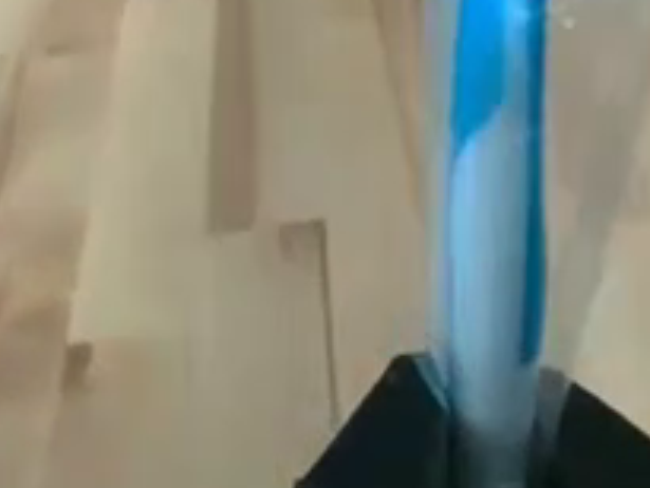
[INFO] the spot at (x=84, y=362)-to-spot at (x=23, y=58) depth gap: 13.9 cm
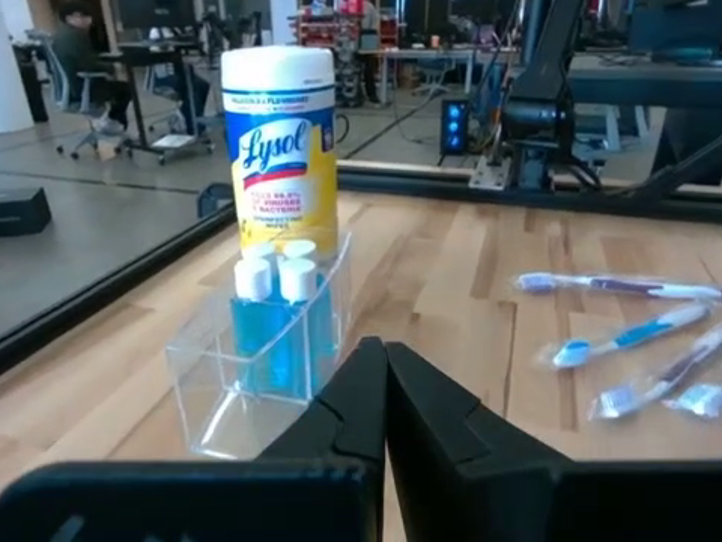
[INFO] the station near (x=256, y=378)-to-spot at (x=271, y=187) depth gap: 14.6 cm
